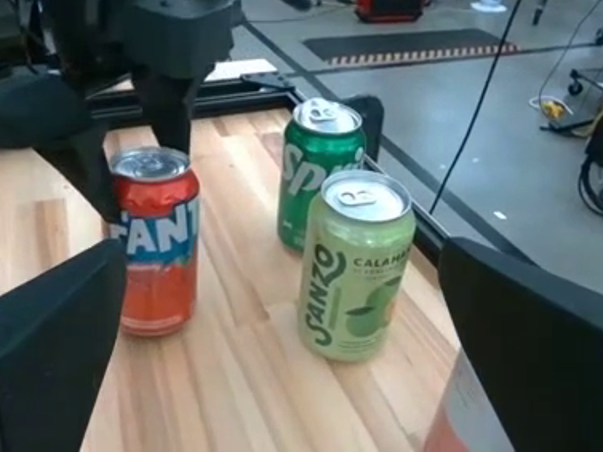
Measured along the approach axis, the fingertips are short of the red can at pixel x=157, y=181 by 0.206 m.
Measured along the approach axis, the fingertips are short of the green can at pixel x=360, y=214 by 0.177 m.
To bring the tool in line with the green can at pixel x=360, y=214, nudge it right.
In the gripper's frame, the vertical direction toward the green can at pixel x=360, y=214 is down.
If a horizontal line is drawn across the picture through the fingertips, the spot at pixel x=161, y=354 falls below it.
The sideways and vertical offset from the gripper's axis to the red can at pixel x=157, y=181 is 0.063 m left and 0.067 m down.
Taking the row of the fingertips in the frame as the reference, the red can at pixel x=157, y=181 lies above it.
